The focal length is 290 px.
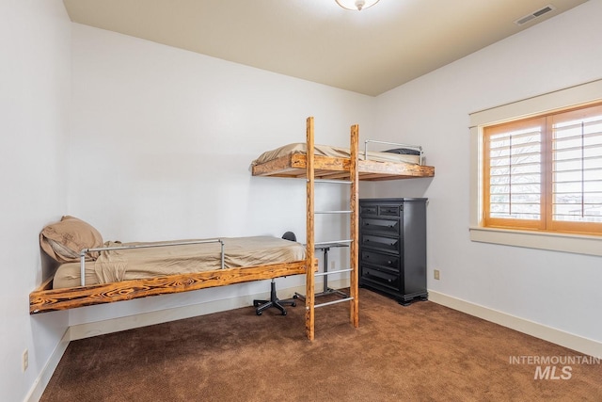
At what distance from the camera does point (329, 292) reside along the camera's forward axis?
3754 mm

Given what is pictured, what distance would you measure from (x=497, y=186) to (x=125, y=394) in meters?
3.87

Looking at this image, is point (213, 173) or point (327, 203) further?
point (327, 203)

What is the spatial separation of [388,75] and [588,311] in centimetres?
325

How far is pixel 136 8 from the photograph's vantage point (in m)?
2.50

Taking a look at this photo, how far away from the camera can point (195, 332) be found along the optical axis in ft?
9.28

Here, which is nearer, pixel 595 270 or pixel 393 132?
pixel 595 270

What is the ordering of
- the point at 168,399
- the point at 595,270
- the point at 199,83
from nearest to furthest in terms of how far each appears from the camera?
the point at 168,399 → the point at 595,270 → the point at 199,83

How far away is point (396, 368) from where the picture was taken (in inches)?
86.4

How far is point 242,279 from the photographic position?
98.9 inches

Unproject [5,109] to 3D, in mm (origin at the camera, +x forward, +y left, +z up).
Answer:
(1434, 1482, 457)

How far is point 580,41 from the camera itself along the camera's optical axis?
97.7 inches

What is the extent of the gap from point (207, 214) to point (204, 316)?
3.78 feet

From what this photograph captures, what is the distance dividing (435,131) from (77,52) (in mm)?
4065

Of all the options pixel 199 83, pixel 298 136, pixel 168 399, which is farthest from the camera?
pixel 298 136

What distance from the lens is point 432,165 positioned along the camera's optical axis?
3.78m

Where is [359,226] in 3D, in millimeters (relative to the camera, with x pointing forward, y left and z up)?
(4285, -881, -380)

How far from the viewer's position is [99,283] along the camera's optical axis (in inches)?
79.6

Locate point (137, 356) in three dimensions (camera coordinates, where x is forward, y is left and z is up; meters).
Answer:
(2.39, 1.36, -1.30)

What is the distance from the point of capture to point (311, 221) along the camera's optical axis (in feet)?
8.77

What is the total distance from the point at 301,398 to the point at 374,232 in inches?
100

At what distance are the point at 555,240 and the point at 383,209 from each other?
1.76 m
